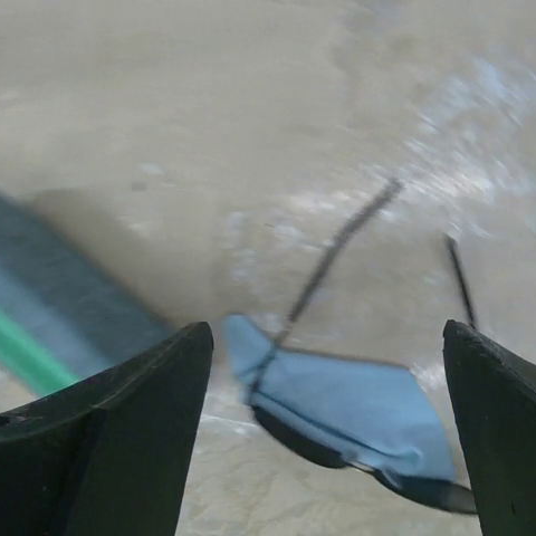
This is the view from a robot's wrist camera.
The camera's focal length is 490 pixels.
would 5.1 inches of forward travel leave the gripper short of the light blue cloth at pixel <343, 405>
=> nope
How far away from the viewer does the dark lenses at pixel <428, 487> sit? Use inches.
=> The depth of the dark lenses at pixel <428, 487> is 10.9 inches.
How far left or right of the fingertips is the light blue cloth at pixel <343, 405>? Use inches.
=> In the left-right direction, the light blue cloth at pixel <343, 405> is displaced from the claw by 0.4 inches to the right.
Before grasping the dark lenses at pixel <428, 487>, should you move the gripper right?
=> yep
